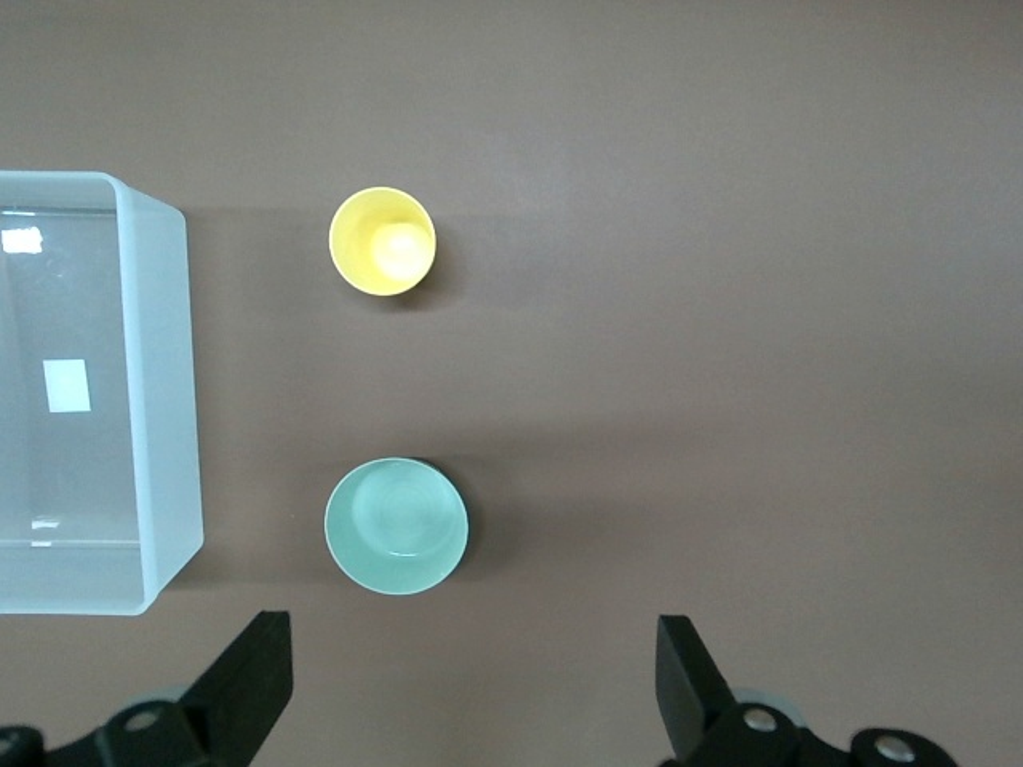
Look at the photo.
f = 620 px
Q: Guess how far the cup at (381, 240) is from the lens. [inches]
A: Roughly 20.2 inches from the viewpoint.
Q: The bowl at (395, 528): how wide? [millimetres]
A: 120 millimetres or so.
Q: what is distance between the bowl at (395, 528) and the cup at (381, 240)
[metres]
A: It's about 0.248 metres.
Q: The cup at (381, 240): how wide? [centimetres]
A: The cup at (381, 240): about 8.9 centimetres.
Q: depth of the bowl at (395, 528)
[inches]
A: The bowl at (395, 528) sits about 21.5 inches away.
